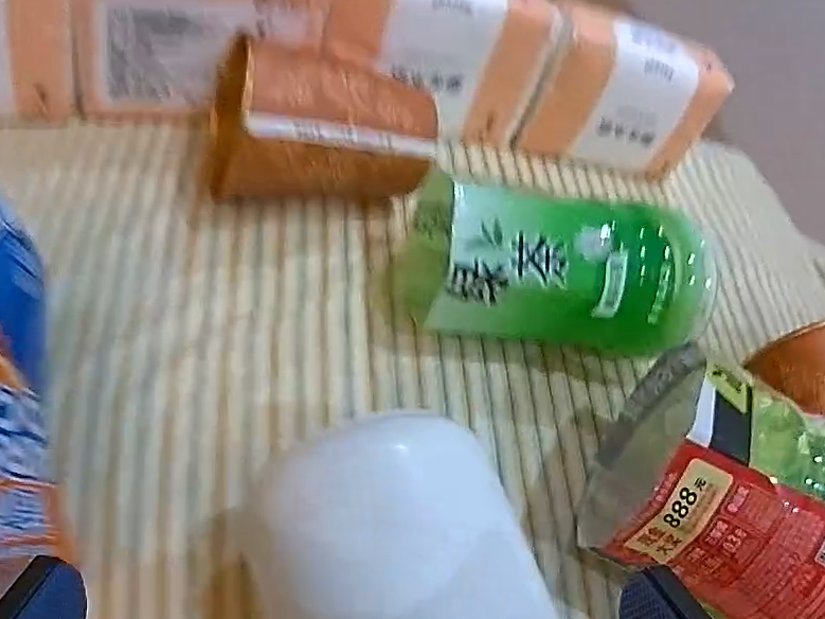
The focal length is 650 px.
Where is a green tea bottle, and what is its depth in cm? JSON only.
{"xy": [495, 263], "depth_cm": 21.8}
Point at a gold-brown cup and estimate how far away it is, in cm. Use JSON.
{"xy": [824, 368], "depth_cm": 22.8}
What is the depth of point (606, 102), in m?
0.307
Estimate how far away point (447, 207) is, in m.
0.222
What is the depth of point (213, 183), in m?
0.270
